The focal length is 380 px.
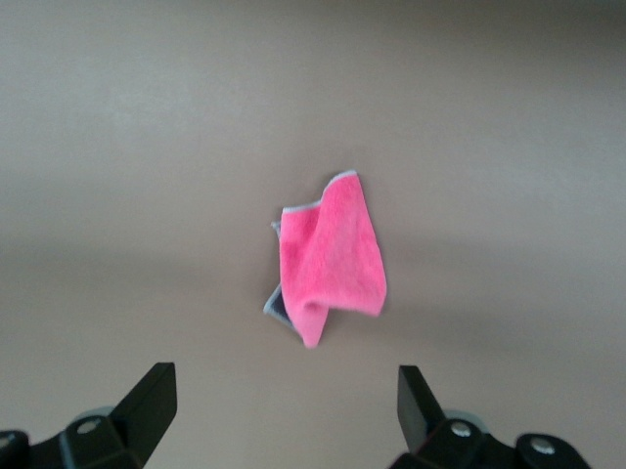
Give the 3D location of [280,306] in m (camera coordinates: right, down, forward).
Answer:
(-0.041, 0.082, 0.440)

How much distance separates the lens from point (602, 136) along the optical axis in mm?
399

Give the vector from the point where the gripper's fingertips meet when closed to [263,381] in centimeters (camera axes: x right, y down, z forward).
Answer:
(-5.2, 11.8, 29.6)

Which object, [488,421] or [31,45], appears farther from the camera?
[488,421]

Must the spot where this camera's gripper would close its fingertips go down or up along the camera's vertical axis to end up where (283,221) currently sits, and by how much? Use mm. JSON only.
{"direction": "up", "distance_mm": 76}

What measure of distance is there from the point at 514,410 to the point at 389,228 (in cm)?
27.8

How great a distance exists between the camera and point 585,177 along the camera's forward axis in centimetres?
40.7

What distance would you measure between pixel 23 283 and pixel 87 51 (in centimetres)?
27.6

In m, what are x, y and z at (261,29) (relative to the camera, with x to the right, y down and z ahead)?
(-0.055, -0.212, 0.386)

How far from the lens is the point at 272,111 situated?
0.402 metres

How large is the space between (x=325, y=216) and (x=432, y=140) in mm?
142

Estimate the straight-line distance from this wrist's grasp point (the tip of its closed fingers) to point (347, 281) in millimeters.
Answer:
232

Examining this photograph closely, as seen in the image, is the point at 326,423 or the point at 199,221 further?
the point at 326,423

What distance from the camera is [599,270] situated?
16.75 inches

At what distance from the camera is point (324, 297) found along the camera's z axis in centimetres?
36.9

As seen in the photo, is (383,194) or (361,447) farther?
(361,447)

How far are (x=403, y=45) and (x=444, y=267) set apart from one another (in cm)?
24.2

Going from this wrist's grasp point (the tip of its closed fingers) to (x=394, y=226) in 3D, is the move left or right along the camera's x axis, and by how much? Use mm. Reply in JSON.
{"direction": "right", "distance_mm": 99}

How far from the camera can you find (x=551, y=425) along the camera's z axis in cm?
46.2

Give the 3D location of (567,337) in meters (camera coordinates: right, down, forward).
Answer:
(0.297, 0.120, 0.441)

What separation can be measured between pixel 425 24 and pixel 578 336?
39.2cm

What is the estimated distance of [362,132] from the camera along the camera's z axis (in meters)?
0.404

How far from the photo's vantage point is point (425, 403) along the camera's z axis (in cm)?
11.8

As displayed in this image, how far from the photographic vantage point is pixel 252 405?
0.466 meters

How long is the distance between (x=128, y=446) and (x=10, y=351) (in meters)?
0.476
